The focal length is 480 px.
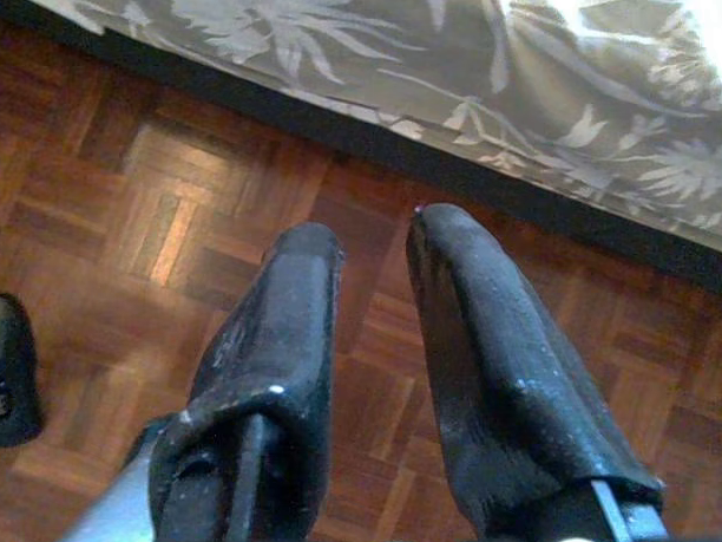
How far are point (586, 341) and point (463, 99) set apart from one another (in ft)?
1.70

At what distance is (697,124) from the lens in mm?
370

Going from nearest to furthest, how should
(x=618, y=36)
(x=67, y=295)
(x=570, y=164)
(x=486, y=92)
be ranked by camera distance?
(x=618, y=36), (x=486, y=92), (x=570, y=164), (x=67, y=295)

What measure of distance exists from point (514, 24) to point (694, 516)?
89.2 cm

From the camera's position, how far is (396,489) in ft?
2.38

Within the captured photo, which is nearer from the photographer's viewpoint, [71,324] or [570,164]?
[570,164]

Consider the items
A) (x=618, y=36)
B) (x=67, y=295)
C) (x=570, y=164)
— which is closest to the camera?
(x=618, y=36)

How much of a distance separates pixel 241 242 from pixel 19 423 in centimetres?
38.4

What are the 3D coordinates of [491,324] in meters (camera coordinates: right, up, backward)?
(0.017, -0.007, -0.061)

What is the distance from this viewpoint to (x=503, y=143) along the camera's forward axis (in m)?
0.48

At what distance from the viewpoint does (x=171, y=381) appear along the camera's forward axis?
2.208ft

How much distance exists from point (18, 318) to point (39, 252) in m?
0.10

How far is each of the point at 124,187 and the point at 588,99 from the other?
0.59 metres

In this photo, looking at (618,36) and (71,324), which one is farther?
(71,324)

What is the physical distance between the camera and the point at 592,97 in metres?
0.37

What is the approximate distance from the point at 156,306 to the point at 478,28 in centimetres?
55.2

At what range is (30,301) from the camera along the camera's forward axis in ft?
2.15

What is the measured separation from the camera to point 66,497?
0.66m

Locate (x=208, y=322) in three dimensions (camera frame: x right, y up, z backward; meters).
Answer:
(-0.221, -0.075, -0.676)

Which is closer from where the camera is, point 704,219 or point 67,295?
point 704,219

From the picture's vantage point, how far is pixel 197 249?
67.2 cm

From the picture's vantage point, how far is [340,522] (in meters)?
0.72

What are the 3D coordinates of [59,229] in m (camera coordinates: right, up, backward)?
(-0.422, 0.058, -0.654)
